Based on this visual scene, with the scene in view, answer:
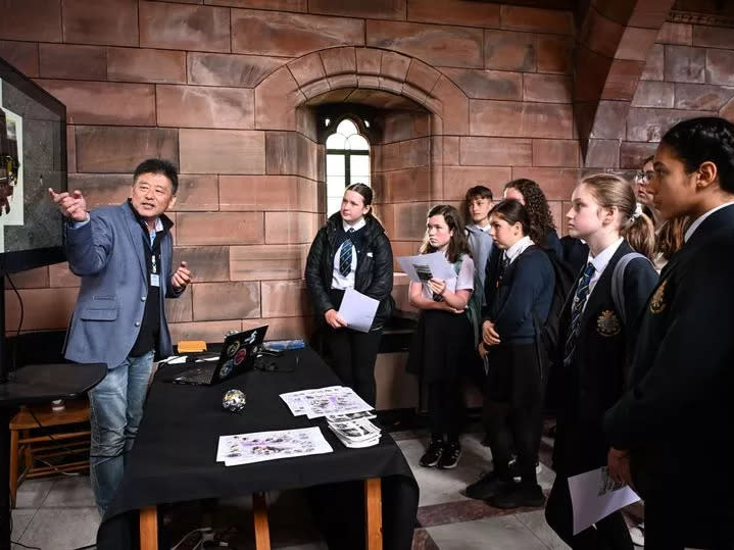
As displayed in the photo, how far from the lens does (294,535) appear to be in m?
2.58

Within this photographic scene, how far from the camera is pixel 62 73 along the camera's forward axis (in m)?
3.57

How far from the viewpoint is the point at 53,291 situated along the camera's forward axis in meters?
3.60

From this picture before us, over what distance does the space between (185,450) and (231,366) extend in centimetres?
67

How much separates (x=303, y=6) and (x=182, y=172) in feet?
4.62

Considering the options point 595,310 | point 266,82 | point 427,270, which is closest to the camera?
point 595,310

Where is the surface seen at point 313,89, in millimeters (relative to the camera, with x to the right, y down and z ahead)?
(-368, -1291, 3977)

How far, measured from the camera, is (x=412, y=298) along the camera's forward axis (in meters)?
3.41

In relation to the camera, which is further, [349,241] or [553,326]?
[349,241]

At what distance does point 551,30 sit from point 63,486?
451cm

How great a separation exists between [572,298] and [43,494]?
115 inches

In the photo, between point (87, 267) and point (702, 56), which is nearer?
point (87, 267)

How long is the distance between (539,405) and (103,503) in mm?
1962

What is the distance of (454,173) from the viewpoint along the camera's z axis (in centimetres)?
423

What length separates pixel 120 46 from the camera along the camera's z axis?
12.0 feet

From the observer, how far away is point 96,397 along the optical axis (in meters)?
2.30

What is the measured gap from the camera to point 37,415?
313 cm

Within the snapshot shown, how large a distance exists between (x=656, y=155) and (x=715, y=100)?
4110 mm

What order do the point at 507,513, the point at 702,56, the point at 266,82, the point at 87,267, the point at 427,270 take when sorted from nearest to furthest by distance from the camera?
the point at 87,267 < the point at 507,513 < the point at 427,270 < the point at 266,82 < the point at 702,56

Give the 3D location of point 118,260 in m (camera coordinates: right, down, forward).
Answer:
(-1.01, -0.06, 2.34)

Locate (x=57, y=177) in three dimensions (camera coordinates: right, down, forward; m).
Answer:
(-1.35, -0.43, 2.51)

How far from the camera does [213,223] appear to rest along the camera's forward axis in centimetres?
383

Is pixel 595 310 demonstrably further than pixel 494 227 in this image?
No
